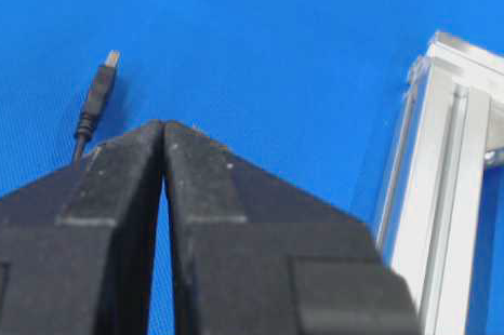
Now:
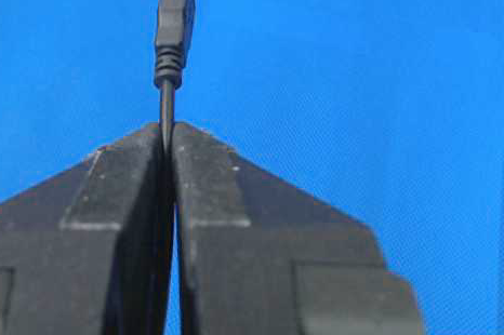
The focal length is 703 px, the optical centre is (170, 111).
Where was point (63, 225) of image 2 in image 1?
on the gripper
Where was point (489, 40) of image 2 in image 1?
[370, 75]
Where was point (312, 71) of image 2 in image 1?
[216, 62]
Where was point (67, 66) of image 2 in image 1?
[3, 4]
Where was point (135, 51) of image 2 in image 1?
[67, 8]
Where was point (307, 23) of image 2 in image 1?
[222, 24]
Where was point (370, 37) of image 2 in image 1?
[272, 48]
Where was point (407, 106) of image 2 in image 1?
[290, 108]
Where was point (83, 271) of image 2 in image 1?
on the gripper
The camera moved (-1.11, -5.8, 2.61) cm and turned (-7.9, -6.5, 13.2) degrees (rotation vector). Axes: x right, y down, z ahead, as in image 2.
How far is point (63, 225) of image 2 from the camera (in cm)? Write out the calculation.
Match in image 1: it moves with the camera, so can't triangulate
Depth ≈ 8.0 cm
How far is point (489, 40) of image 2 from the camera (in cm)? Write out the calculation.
Match in image 1: (370, 75)
Lens distortion: small
With the camera's turn undone = (370, 75) rotated by (7.9, 6.5, -13.2) degrees = (438, -84)
Shift in y = -84 - 40 = -124 px
Pixels from centre = -84 - 111 = -195 px
Depth = (focal length · move down - pixels from centre · move ahead) / shift = (703 · (-5.8) - (-195) · 2.61) / (-124) = (-4077.4 - (-508.95)) / (-124) = -3568.45 / (-124) = 28.8 cm
